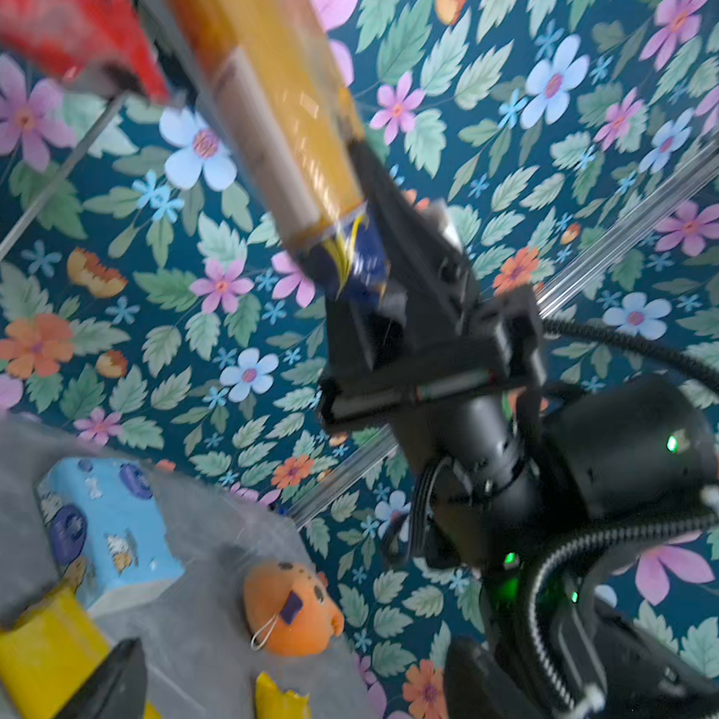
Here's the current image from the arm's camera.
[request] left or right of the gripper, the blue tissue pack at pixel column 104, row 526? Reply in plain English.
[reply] Left, judging by the image.
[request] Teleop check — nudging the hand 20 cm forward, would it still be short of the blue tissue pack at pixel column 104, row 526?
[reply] Yes.
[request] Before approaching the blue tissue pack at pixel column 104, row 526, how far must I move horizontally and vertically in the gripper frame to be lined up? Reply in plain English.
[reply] You'd move 17.8 cm to the left and 20.2 cm down.
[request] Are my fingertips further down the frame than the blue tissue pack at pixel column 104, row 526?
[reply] Yes.
